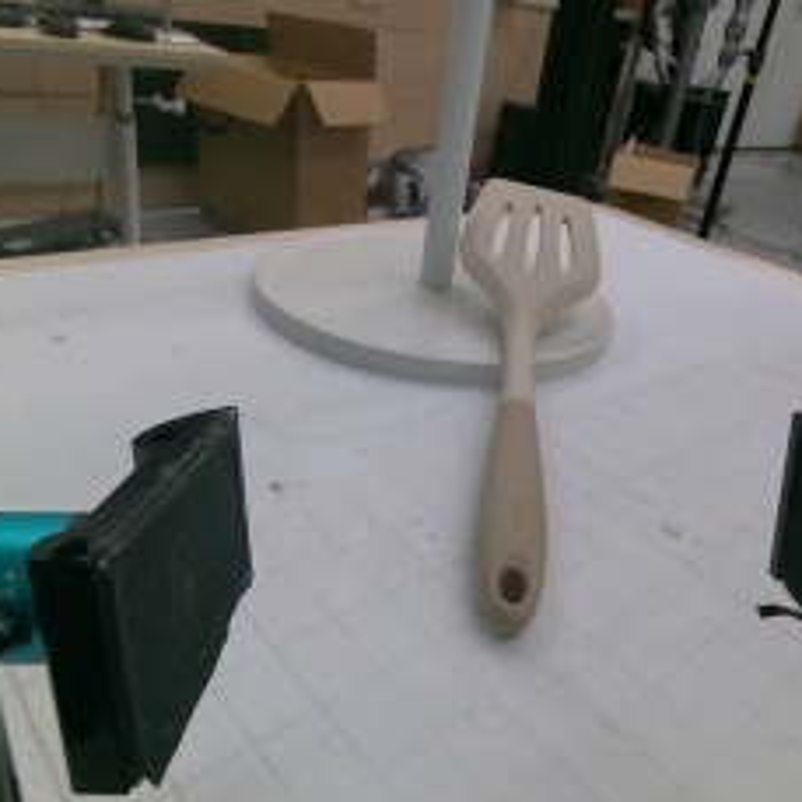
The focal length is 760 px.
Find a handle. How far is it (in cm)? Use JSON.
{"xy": [513, 516], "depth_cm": 24.9}
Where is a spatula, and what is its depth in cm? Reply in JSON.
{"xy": [527, 246], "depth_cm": 41.2}
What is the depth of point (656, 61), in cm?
312.3
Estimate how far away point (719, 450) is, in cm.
34.4
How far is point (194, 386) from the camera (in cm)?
32.8
